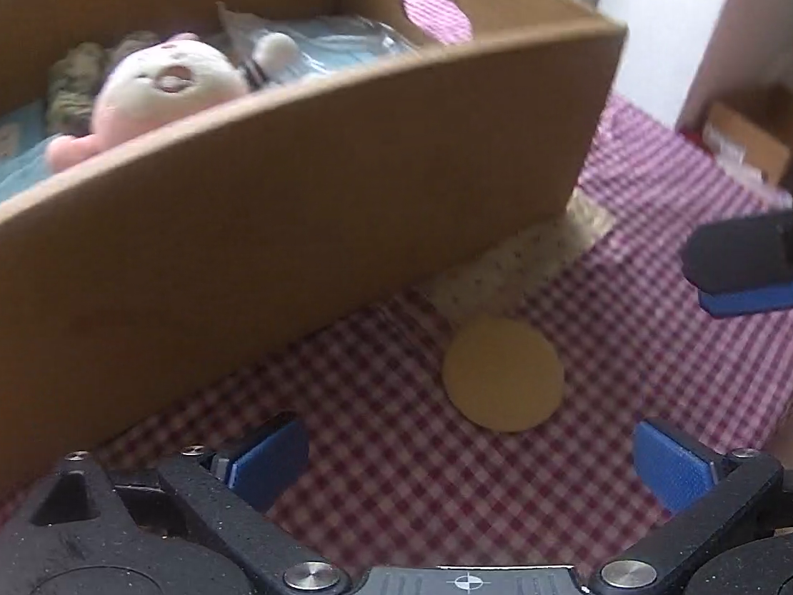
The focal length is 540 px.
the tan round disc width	2 inches
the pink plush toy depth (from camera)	8 inches
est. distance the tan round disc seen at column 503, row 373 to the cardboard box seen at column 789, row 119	44 inches
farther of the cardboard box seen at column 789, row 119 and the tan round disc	The cardboard box
